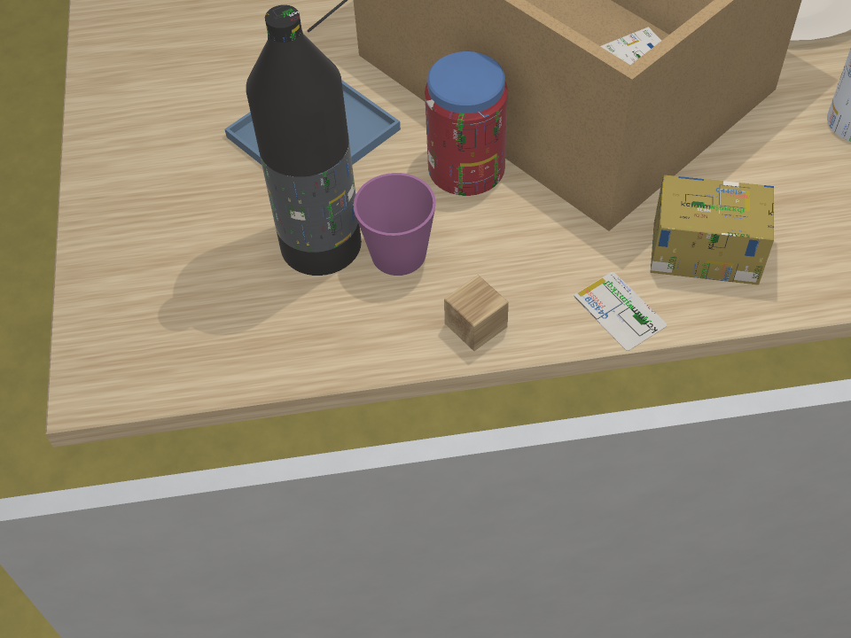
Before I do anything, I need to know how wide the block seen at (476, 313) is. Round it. approximately 0.06 meters
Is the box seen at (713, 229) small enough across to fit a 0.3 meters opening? yes
